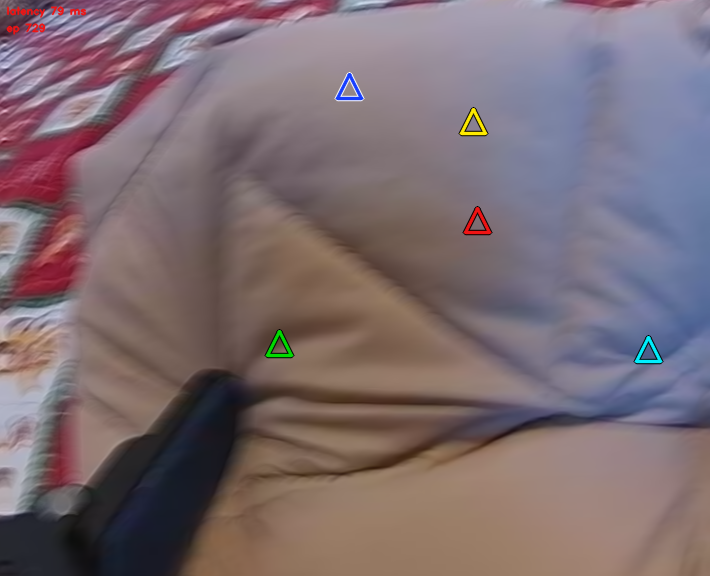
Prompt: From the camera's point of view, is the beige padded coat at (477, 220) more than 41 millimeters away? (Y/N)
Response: Y

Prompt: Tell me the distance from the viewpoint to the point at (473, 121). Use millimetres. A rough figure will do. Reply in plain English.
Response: The distance from the camera to the point at (473, 121) is 94 millimeters.

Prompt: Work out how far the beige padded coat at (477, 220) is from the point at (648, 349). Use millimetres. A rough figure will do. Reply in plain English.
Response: Measured point to point, the beige padded coat at (477, 220) and the point at (648, 349) are 38 millimeters apart.

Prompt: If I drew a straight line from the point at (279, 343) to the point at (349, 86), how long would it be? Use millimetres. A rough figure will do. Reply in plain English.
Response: The Euclidean distance from the point at (279, 343) to the point at (349, 86) measures 47 millimeters.

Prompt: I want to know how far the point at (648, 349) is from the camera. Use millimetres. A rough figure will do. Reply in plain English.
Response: Relative to the camera, the point at (648, 349) sits at a depth of 92 millimeters.

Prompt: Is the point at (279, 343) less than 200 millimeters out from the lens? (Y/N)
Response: Y

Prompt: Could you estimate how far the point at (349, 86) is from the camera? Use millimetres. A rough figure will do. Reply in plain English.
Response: Seen from the camera, the point at (349, 86) lies at a depth of 100 millimeters.

